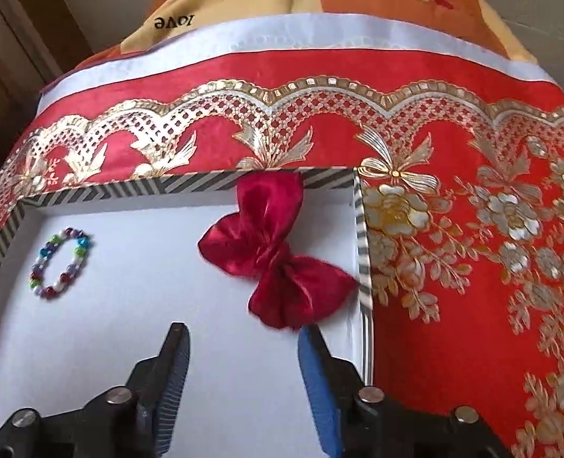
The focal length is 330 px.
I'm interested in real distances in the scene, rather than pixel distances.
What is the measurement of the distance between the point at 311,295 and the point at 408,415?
0.119 meters

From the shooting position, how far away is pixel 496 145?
0.250m

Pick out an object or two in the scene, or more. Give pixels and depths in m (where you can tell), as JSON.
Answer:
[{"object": "bow", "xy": [272, 259], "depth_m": 0.198}, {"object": "bracelet", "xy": [62, 264]}]

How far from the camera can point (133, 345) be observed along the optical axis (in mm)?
196

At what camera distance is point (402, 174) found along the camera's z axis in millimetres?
254

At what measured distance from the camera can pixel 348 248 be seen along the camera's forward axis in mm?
217

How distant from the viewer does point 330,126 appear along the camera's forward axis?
0.277 meters

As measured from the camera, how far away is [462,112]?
0.854 feet

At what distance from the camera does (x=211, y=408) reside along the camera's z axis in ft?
0.554

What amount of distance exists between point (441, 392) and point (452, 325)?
4.3 centimetres

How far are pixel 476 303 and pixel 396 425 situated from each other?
0.160 m

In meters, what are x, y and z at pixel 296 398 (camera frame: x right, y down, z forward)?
(0.010, 0.096, 0.169)

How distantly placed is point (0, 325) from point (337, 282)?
30.1cm

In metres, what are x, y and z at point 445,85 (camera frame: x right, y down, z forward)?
(0.161, -0.138, 0.265)

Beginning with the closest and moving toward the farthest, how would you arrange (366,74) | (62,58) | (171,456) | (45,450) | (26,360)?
(45,450), (171,456), (26,360), (366,74), (62,58)

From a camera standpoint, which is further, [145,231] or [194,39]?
[194,39]

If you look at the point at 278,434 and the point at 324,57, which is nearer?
the point at 278,434

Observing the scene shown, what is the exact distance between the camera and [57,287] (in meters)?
0.225
